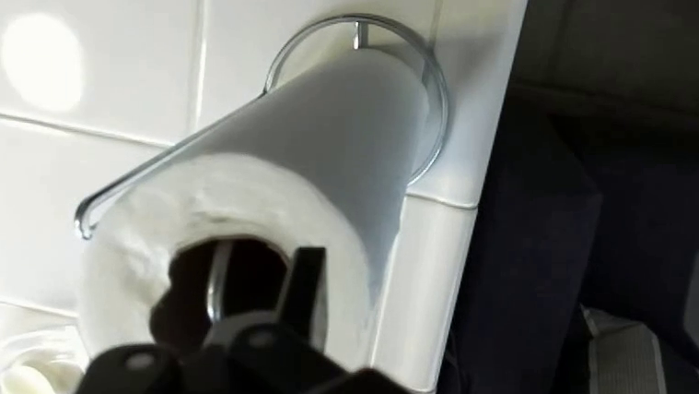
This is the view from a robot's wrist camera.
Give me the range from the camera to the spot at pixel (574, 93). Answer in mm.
Approximately 1309 millimetres
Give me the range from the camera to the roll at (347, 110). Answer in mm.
Approximately 262 millimetres
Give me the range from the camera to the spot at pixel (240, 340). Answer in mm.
Approximately 115 millimetres
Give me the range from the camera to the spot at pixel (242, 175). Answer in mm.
Approximately 179 millimetres
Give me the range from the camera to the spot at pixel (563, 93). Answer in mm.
Approximately 1312 millimetres
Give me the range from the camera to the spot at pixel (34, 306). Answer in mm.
Approximately 543 millimetres
